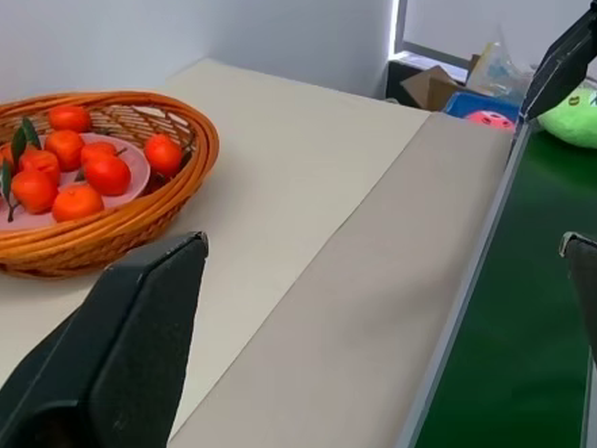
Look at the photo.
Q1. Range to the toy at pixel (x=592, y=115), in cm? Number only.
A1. 45.4

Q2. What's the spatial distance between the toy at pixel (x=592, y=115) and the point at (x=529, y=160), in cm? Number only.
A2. 6.8

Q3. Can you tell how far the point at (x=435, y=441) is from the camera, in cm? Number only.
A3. 25.0

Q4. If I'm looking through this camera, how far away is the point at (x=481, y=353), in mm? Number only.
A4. 289

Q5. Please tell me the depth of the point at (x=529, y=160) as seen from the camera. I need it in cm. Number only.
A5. 46.3

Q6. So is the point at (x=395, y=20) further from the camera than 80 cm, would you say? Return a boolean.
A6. True

